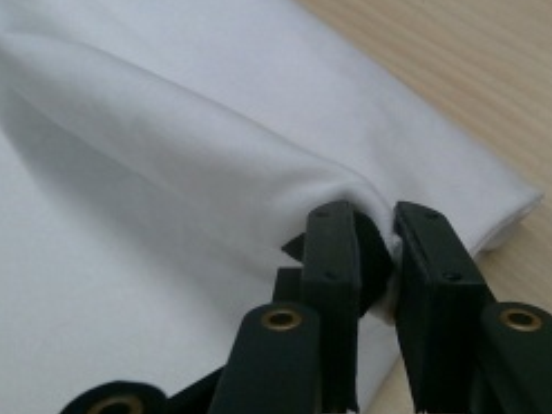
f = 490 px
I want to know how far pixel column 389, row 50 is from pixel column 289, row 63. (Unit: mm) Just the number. 72
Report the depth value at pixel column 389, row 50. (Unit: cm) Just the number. 24.7
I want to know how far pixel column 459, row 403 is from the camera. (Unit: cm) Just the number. 7.6
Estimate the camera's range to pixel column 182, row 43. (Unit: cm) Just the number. 21.0
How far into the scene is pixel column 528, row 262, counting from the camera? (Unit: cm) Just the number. 17.5
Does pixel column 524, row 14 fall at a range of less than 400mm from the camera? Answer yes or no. yes
